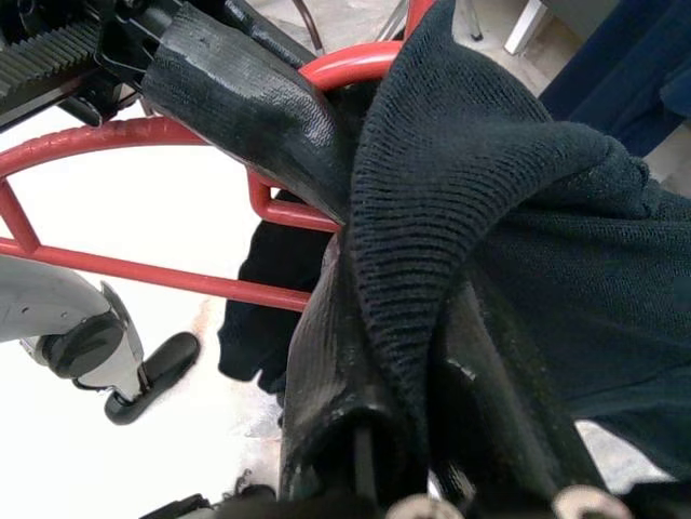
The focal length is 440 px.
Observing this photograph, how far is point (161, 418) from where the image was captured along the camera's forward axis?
29.00 inches

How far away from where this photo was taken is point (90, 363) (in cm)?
45.3

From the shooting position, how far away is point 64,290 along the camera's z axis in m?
0.382

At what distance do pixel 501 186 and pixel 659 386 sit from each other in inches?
4.12

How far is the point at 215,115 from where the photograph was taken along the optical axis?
8.0 cm

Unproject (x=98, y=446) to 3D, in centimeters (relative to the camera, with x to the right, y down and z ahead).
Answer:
(-41.1, 31.6, 71.4)

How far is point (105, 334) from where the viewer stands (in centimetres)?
44.3

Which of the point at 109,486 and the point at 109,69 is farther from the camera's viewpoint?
the point at 109,486

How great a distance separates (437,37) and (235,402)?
772mm

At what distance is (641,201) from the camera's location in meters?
0.094

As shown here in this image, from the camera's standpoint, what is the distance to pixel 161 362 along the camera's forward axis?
748 mm

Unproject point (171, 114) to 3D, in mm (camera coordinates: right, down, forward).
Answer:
(-35, -28, 85)

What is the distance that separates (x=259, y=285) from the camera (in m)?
0.144

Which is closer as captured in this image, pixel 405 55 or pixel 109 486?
pixel 405 55

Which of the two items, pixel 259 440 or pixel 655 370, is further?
pixel 259 440

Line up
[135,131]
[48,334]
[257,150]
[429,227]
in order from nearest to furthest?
1. [429,227]
2. [257,150]
3. [135,131]
4. [48,334]

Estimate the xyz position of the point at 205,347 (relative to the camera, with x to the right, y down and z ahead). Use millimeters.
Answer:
(-258, 169, 790)

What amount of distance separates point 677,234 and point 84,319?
1.507 feet

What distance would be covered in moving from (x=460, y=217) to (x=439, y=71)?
0.098 ft

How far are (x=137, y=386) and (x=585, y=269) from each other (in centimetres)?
75.4

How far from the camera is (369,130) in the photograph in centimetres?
6.5

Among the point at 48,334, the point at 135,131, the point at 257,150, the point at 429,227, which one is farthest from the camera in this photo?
the point at 48,334

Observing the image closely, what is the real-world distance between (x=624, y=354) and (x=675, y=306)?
22mm
